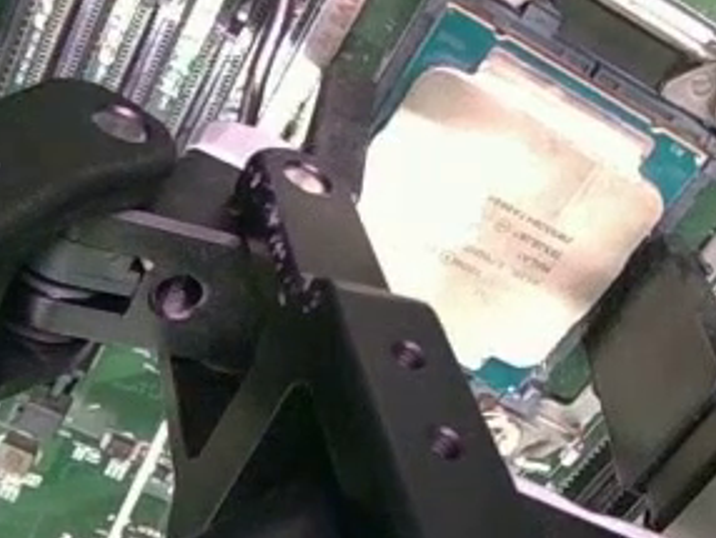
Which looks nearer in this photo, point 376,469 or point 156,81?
point 376,469

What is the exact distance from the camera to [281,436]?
0.305 feet

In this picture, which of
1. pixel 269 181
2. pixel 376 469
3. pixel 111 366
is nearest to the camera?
pixel 376 469

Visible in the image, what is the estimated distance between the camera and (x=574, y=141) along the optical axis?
5.64 inches

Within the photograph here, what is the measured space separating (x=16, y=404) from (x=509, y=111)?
0.108 m

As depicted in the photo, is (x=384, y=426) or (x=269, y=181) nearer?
(x=384, y=426)

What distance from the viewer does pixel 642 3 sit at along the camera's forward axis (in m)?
0.135

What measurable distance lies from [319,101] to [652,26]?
0.161 ft

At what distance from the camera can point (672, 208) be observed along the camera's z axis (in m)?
0.149

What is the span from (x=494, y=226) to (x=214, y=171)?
0.050m

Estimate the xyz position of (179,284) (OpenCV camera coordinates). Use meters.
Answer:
(-0.019, 0.002, 0.111)

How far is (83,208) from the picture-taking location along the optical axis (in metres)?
0.098

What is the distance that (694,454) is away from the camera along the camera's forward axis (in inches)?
4.65

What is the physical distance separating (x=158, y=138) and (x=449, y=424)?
4.8cm

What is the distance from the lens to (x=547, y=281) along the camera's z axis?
15.5 cm

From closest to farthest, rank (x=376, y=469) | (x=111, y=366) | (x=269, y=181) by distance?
(x=376, y=469) → (x=269, y=181) → (x=111, y=366)

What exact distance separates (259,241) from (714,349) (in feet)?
0.199

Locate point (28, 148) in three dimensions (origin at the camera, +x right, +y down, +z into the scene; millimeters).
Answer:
(-31, -11, 96)

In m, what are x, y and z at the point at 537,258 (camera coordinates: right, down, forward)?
(0.028, -0.002, 0.153)

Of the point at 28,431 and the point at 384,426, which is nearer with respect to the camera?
the point at 384,426

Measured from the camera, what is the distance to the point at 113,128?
105 millimetres

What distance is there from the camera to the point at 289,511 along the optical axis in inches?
3.03
